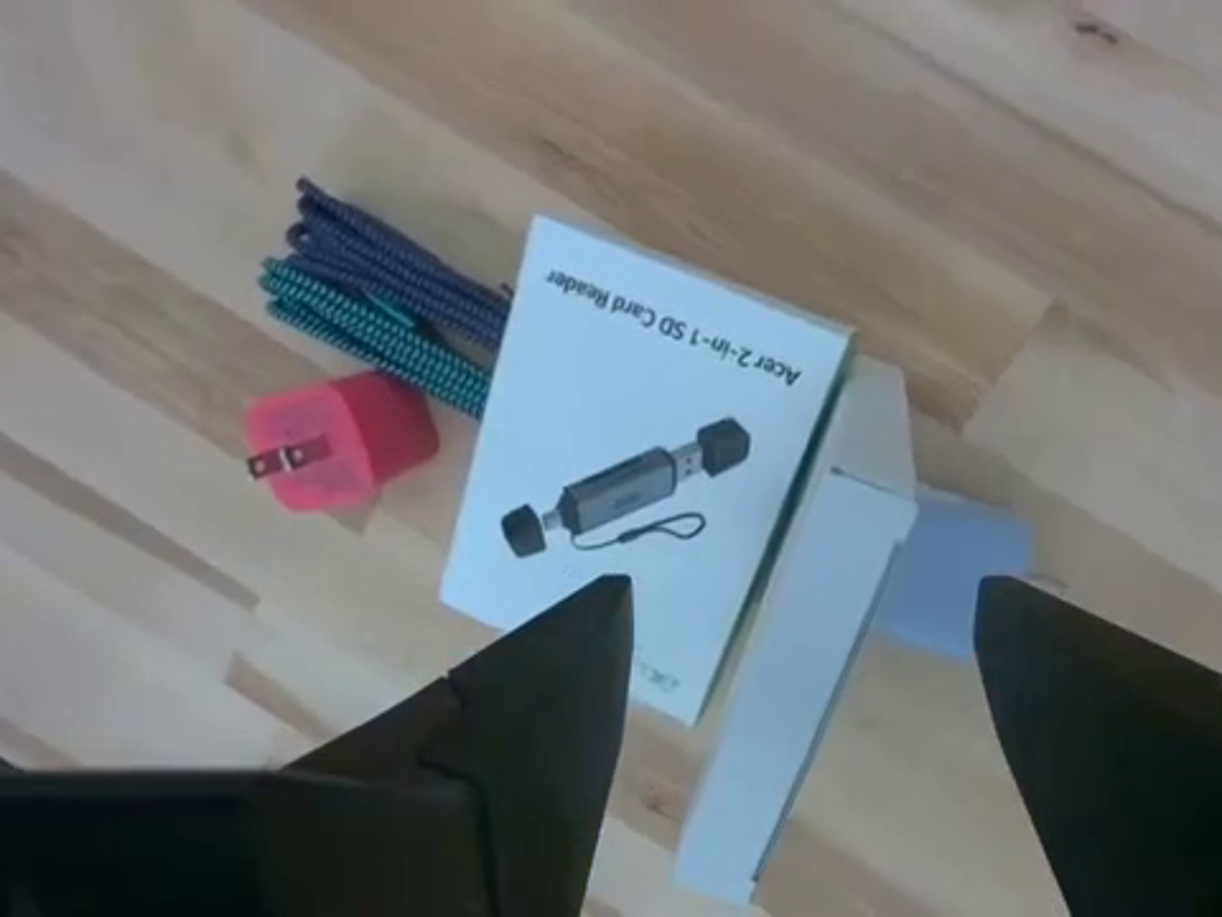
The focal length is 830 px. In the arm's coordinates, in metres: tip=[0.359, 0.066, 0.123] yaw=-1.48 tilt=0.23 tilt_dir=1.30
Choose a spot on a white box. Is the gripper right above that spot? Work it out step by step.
White box: pixel (854, 513)
Where the gripper would land: (820, 556)
Error right in the picture ≈ 0.005 m
Error up in the picture ≈ 0.007 m
Picture right, in the arm's axes = (cos(yaw), sin(yaw)) = (cos(-1.48), sin(-1.48)) = (0.091, -0.996)
Picture up, in the arm's axes = (-sin(yaw), cos(yaw)) = (0.996, 0.091)
Move = error right * picture right + error up * picture up = 0.005 * (0.091, -0.996) + 0.007 * (0.996, 0.091) = (0.007, -0.004) m
Target = tip + move = (0.359, 0.066) + (0.007, -0.004) = (0.366, 0.062) m
Length of the move = sqrt(0.007^2 + (-0.004)^2) = 0.008 m
Lined up (within 0.02 m)? 0.008 < 0.02, so yes
